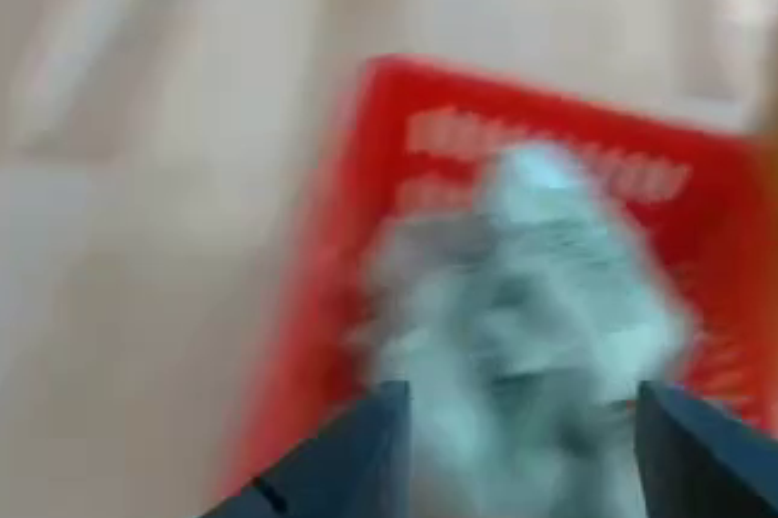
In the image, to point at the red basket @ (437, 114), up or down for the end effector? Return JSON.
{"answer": "up"}

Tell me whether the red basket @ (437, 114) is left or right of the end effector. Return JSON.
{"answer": "left"}

